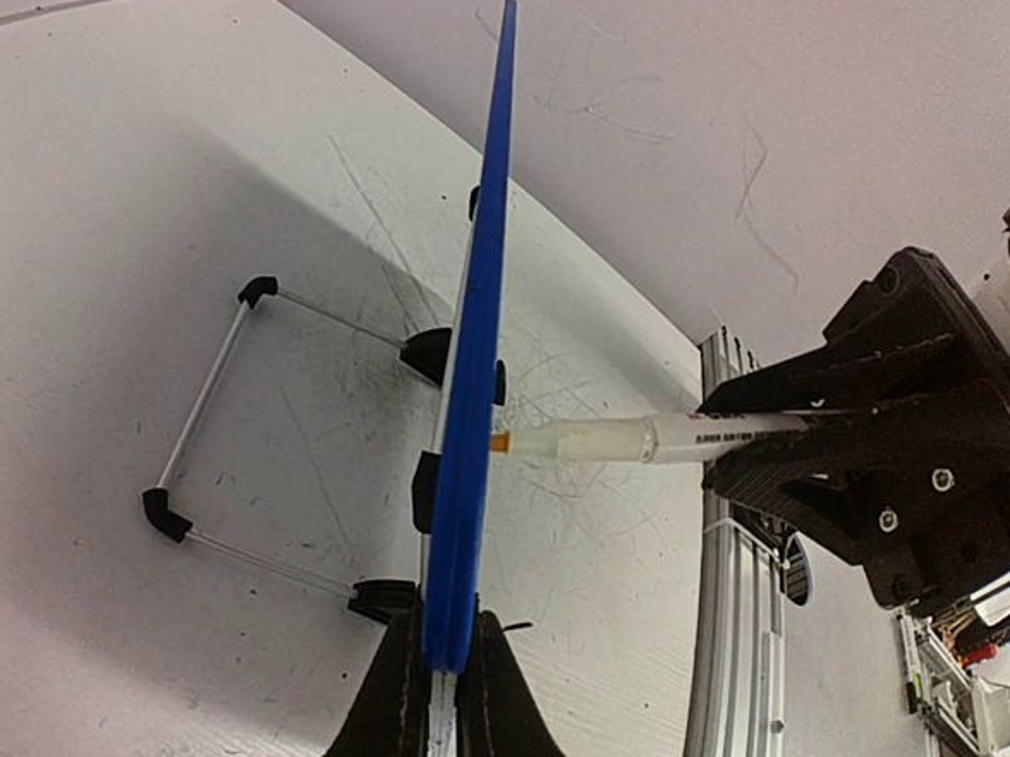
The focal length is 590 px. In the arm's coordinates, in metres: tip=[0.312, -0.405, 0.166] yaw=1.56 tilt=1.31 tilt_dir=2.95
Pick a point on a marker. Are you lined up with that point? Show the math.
Marker: at (660, 438)
Where the gripper would land if lowered vertically: (230, 712)
Offset right in the image ~ 0.026 m
Offset up in the image ~ 0.030 m
Image right, in the arm's axes = (cos(yaw), sin(yaw)) = (cos(1.56), sin(1.56)) = (0.011, 1.000)
Image up, in the arm's axes = (-sin(yaw), cos(yaw)) = (-1.000, 0.011)
Move = offset right * image right + offset up * image up = 0.026 * (0.011, 1.000) + 0.030 * (-1.000, 0.011) = (-0.030, 0.026) m
Target = tip + move = (0.312, -0.405) + (-0.030, 0.026) = (0.282, -0.379) m
Length of the move = sqrt((-0.030)**2 + 0.026**2) = 0.040 m
Lined up (within 0.02 m)? 0.040 >= 0.02, so no
